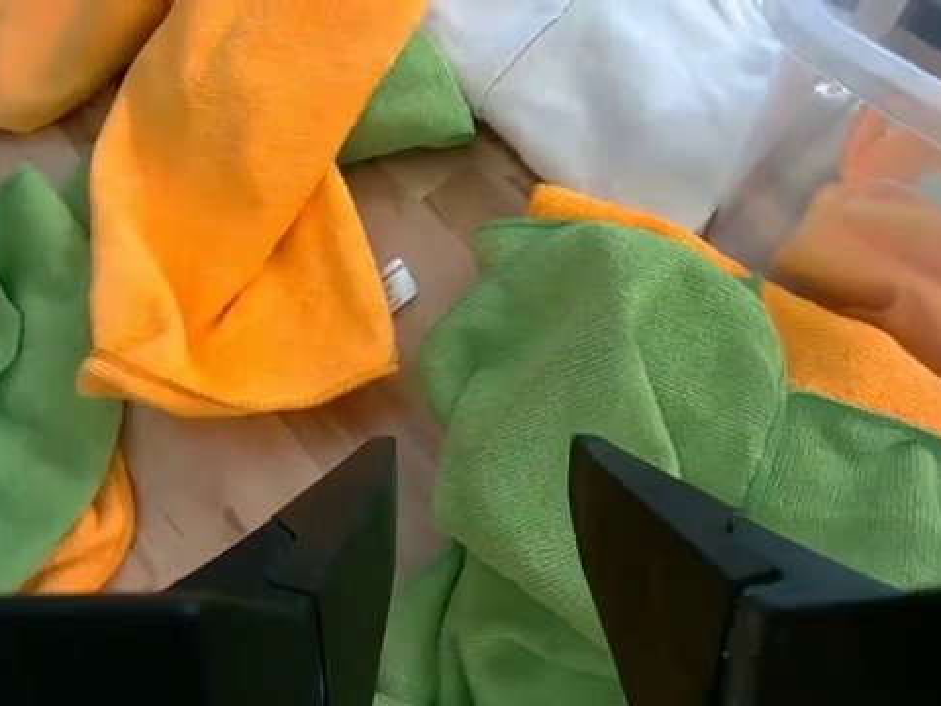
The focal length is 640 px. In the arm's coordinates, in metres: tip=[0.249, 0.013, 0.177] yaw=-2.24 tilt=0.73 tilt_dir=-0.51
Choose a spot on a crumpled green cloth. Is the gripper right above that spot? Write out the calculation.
Crumpled green cloth: at (626, 393)
Spot straight below the gripper: (513, 534)
Error right in the image: about 0.043 m
Error up in the image: about 0.047 m
Image right, in the arm's axes = (cos(yaw), sin(yaw)) = (cos(-2.24), sin(-2.24)) = (-0.620, -0.784)
Image up, in the arm's axes = (-sin(yaw), cos(yaw)) = (0.784, -0.620)
Move = error right * image right + error up * image up = 0.043 * (-0.620, -0.784) + 0.047 * (0.784, -0.620) = (0.010, -0.063) m
Target = tip + move = (0.249, 0.013) + (0.010, -0.063) = (0.259, -0.050) m
Length of the move = sqrt(0.010^2 + (-0.063)^2) = 0.064 m
Lined up (within 0.02 m)? 0.064 >= 0.02, so no
